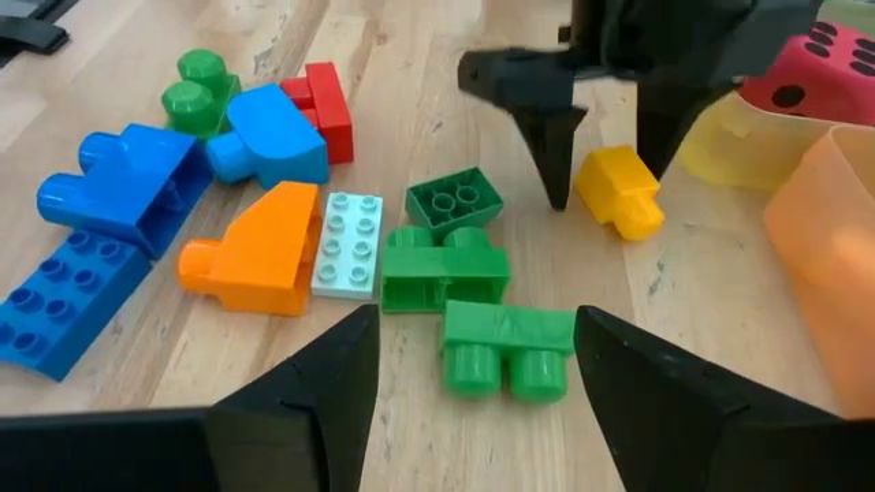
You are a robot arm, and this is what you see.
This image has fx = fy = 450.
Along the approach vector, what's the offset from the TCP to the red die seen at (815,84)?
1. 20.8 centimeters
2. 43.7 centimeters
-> 1
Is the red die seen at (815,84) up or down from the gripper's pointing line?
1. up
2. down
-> 1
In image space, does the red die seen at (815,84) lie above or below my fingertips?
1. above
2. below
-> 1
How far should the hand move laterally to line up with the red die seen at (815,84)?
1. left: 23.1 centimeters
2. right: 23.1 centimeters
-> 2
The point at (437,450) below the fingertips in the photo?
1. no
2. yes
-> 2
